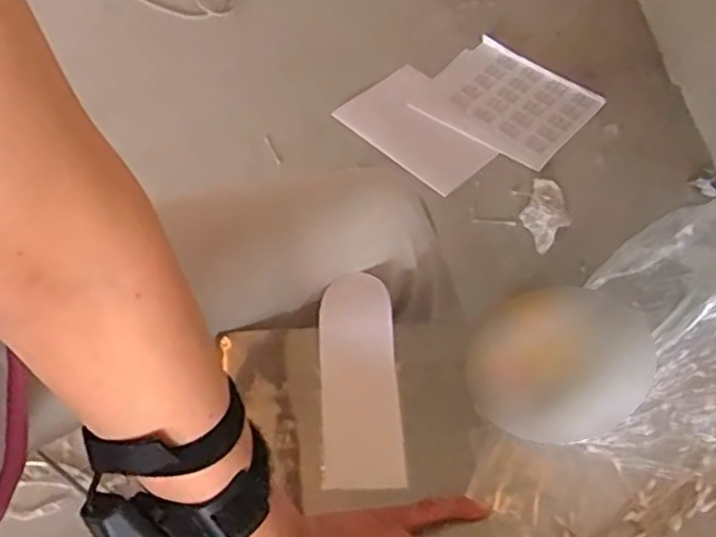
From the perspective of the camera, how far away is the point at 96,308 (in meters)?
0.290

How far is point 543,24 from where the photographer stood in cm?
153.1

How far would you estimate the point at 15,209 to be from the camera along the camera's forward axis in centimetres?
24.4

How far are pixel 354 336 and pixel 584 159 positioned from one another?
91.0cm

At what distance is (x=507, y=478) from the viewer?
1.646 feet

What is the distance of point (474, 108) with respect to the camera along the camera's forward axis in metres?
1.388

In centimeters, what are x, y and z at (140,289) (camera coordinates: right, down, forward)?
(-9.1, 0.9, 29.1)

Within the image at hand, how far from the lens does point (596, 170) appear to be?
131.4 centimetres

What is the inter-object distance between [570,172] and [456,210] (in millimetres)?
249

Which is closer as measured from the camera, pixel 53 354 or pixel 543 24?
pixel 53 354

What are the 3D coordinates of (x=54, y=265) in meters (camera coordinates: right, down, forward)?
(-0.118, -0.001, 0.271)

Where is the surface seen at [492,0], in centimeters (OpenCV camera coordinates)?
(30.3, -60.4, 156.5)

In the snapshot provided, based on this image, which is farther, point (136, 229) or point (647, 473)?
point (647, 473)

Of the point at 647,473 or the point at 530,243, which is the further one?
the point at 530,243

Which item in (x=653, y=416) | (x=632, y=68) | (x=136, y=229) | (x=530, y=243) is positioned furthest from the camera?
(x=632, y=68)

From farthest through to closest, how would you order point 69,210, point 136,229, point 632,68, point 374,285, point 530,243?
point 632,68
point 530,243
point 374,285
point 136,229
point 69,210

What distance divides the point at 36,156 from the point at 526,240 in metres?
1.028

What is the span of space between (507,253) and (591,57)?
0.565m

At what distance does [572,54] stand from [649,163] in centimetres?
31.3

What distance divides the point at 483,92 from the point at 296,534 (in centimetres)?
113.3

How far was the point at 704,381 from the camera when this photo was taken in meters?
0.437

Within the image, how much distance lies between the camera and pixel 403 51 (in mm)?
1584

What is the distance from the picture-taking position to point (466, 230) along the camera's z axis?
1209mm
